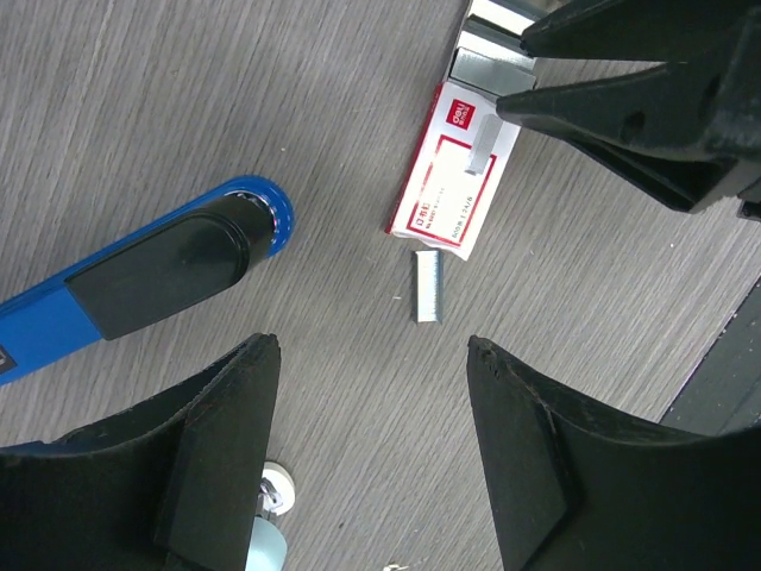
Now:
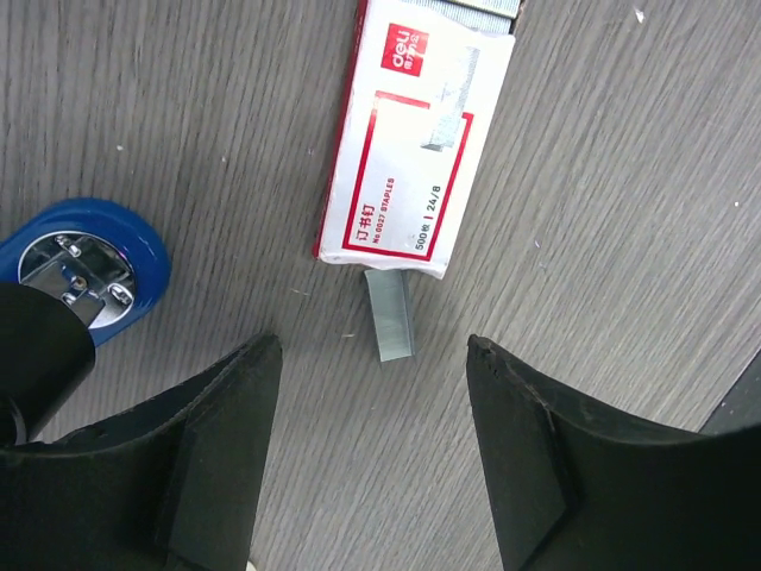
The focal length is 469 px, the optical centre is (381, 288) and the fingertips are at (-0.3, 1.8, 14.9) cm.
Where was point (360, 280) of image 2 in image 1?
[411, 257]
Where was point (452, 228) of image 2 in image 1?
[476, 228]
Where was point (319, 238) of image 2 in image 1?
[391, 221]
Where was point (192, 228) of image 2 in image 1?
[312, 205]
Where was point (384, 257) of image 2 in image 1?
[431, 239]
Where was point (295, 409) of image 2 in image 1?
[350, 349]
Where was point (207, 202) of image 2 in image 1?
[325, 190]
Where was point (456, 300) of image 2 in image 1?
[473, 283]
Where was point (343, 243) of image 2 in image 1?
[407, 225]
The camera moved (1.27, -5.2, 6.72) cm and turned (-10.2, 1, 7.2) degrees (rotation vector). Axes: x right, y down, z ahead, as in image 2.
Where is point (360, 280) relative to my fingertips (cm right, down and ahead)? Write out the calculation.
Same point in image 1: (411, 257)
Lens distortion: small
Corrected for the turn = (411, 257) rotated by (10.2, -1, -7.2) degrees = (394, 168)
Disparity in y = 168 − 280 = -112 px
Pixels from centre = 168 − 288 = -120 px
Depth = (focal length × move down − pixels from centre × move ahead) ÷ disparity = (469 × (-5.2) − (-120) × 6.72) ÷ (-112) = (-2438.8 − (-806.4)) ÷ (-112) = -1632.4 ÷ (-112) = 14.6 cm
Right of the camera = (x − centre x) × depth ÷ focal length = (360 − 381) × 14.6 ÷ 469 = -0.7 cm
Down from the camera = (y − centre y) × depth ÷ focal length = (280 − 288) × 14.6 ÷ 469 = -0.2 cm
From the fingertips = (right, down, depth) − fingertips = (-0.7, -0.2, 14.6) − (-0.3, 1.8, 14.9) = (-0.4, -2.0, -0.3) cm
Would closing now pinch that exact spot? maybe
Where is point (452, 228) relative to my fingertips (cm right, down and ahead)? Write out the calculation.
Same point in image 1: (476, 228)
Lens distortion: small
Corrected for the turn = (476, 228) rotated by (10.2, -1, -7.2) degrees = (457, 129)
Disparity in y = 129 − 228 = -99 px
Pixels from centre = 129 − 288 = -159 px
Depth = (focal length × move down − pixels from centre × move ahead) ÷ disparity = (469 × (-5.2) − (-159) × 6.72) ÷ (-99) = (-2438.8 − (-1068.48)) ÷ (-99) = -1370.32 ÷ (-99) = 13.8 cm
Right of the camera = (x − centre x) × depth ÷ focal length = (452 − 381) × 13.8 ÷ 469 = 2.1 cm
Down from the camera = (y − centre y) × depth ÷ focal length = (228 − 288) × 13.8 ÷ 469 = -1.8 cm
From the fingertips = (right, down, depth) − fingertips = (2.1, -1.8, 13.8) − (-0.3, 1.8, 14.9) = (2.4, -3.6, -1.1) cm
Would closing now pinch that exact spot? no
